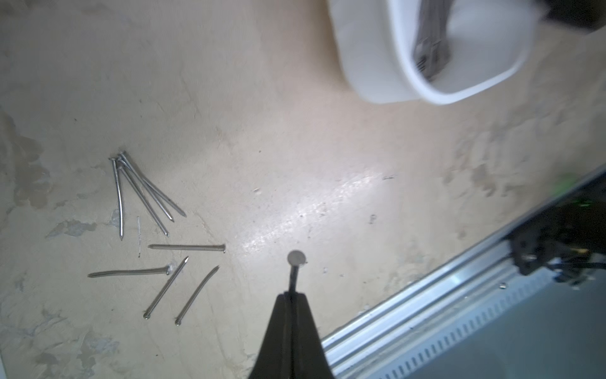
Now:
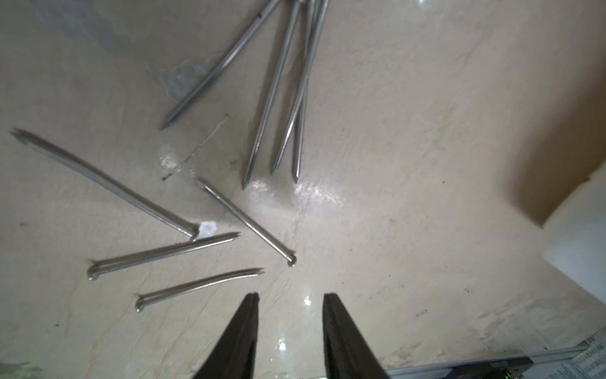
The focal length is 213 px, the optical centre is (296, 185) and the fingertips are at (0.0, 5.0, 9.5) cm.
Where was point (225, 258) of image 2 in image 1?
[194, 272]
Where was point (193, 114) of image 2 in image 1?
[127, 226]
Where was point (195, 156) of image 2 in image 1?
[141, 239]
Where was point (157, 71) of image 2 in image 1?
[107, 223]
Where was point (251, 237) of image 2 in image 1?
[195, 254]
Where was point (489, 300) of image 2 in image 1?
[430, 167]
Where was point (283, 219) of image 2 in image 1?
[200, 235]
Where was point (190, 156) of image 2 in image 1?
[139, 241]
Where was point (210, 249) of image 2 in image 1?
[183, 273]
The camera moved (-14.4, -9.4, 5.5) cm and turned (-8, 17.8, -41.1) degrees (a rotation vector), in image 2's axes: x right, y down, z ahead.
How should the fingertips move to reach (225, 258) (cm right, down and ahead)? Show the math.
Match in image 1: (194, 272)
Lens distortion: small
Corrected for the turn = (194, 272) rotated by (8, -17.8, 41.1) degrees = (71, 125)
Disparity in x = 71 - 225 = -154 px
Pixels from centre = 71 - 296 = -225 px
Depth = (focal length * move right - pixels from centre * move ahead) / disparity = (213 * (-14.4) - (-225) * 5.5) / (-154) = (-3067.2 - (-1237.5)) / (-154) = -1829.7 / (-154) = 11.9 cm
Right of the camera: about -3.9 cm
Down from the camera: about 3.8 cm
Offset = (right, down, depth) - fingertips = (-3.9, 3.8, 11.9) - (0.0, 5.0, 9.5) = (-3.9, -1.2, 2.4) cm
Between the fingers? no
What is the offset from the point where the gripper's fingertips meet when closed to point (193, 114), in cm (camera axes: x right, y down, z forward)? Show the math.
Match in image 1: (127, 226)
Lens distortion: small
Corrected for the turn = (127, 226) rotated by (8, -17.8, 41.1) degrees = (11, 5)
Disparity in x = 11 - 193 = -182 px
Pixels from centre = 11 - 296 = -285 px
Depth = (focal length * move right - pixels from centre * move ahead) / disparity = (213 * (-14.4) - (-285) * 5.5) / (-182) = (-3067.2 - (-1567.5)) / (-182) = -1499.7 / (-182) = 8.2 cm
Right of the camera = (x - centre x) * depth / focal length = (193 - 296) * 8.2 / 213 = -4.0 cm
Down from the camera = (y - centre y) * depth / focal length = (114 - 185) * 8.2 / 213 = -2.7 cm
Offset = (right, down, depth) - fingertips = (-4.0, -2.7, 8.2) - (0.0, 5.0, 9.5) = (-4.0, -7.7, -1.3) cm
Between the fingers? no
